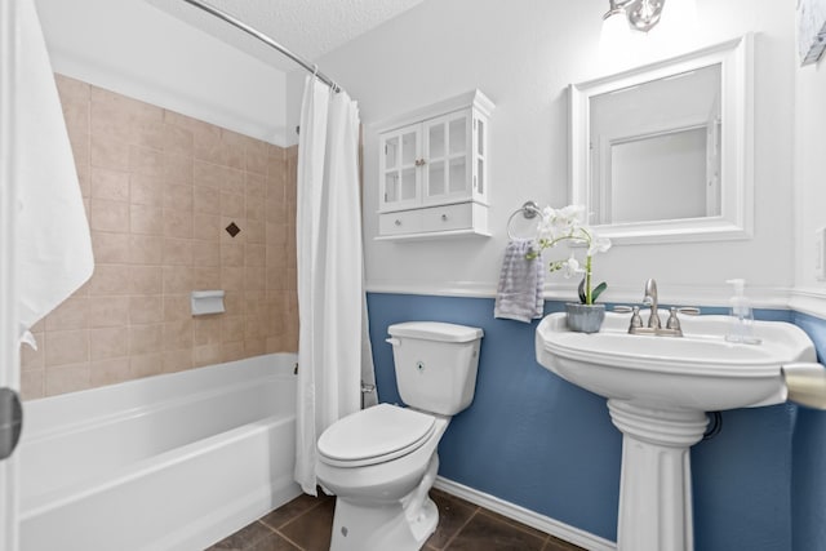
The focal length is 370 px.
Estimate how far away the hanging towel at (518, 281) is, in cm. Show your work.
Endpoints: (519, 240), (519, 321)
True size ≈ 32.8 cm
Size in pixels = 321 - 240 = 81 px
Distance from the camera = focal length × true size / size in pixels = 370 × 32.8 / 81 = 149.8 cm
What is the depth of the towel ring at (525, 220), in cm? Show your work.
Endpoints: (527, 200), (527, 239)
True size ≈ 16.3 cm
Size in pixels = 239 - 200 = 39 px
Distance from the camera = focal length × true size / size in pixels = 370 × 16.3 / 39 = 154.6 cm
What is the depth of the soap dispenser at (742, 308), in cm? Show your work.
Endpoints: (743, 279), (741, 343)
True size ≈ 18.6 cm
Size in pixels = √((743 - 741)² + (343 - 279)²) = 64 px
Distance from the camera = focal length × true size / size in pixels = 370 × 18.6 / 64 = 107.5 cm
